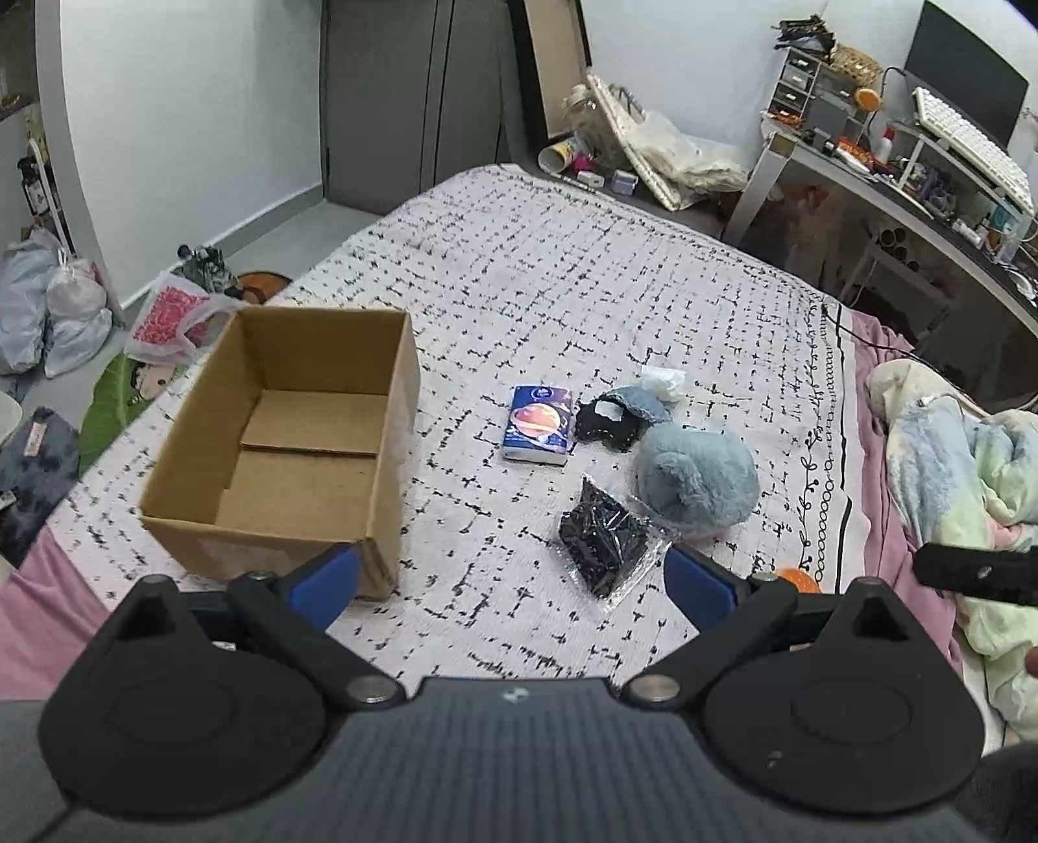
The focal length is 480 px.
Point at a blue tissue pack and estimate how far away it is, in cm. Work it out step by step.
Position in the image: (538, 431)
Opposite edges: (508, 419), (571, 427)
Size in the image = √((571 - 508)² + (427 - 419)²) = 64 px
Physical size ≈ 5.3 cm
Depth = focal length × physical size / size in the image = 480 × 5.3 / 64 = 39.8 cm
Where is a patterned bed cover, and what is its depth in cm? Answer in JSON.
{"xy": [524, 279], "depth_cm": 55.5}
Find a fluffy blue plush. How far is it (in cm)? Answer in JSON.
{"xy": [697, 478], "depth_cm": 31.4}
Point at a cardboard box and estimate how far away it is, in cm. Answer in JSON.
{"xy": [283, 454], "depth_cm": 37.5}
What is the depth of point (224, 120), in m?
1.028
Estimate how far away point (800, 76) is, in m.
0.678
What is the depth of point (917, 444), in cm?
41.1
